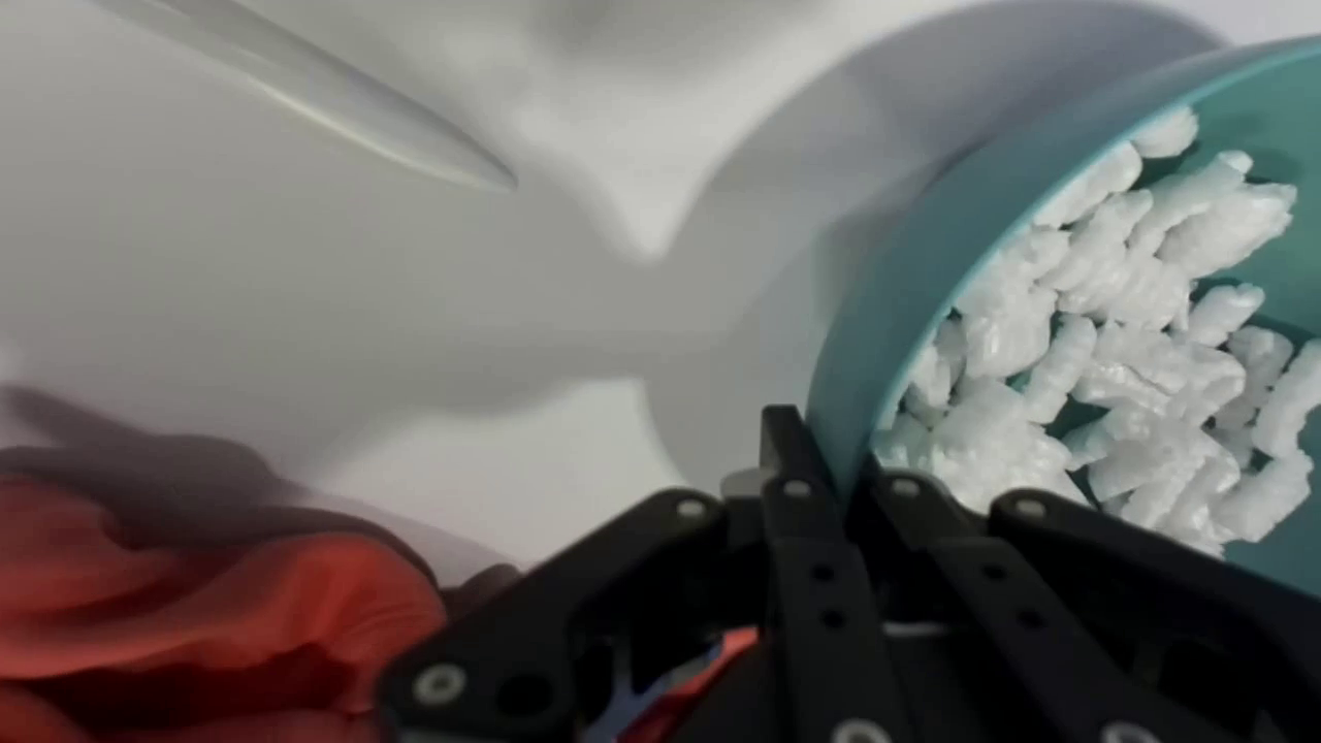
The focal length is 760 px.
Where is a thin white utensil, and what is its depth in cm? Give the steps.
Location: (382, 119)
Opposite edges: (293, 109), (325, 50)
Size in the image = √((325 - 293)² + (109 - 50)²) = 67 px
True size ≈ 1.5 cm
Depth = focal length · true size / size in the image = 760 · 1.5 / 67 = 17.0 cm
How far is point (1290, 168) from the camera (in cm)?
18.0
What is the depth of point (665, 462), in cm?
23.7
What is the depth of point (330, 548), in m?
0.227
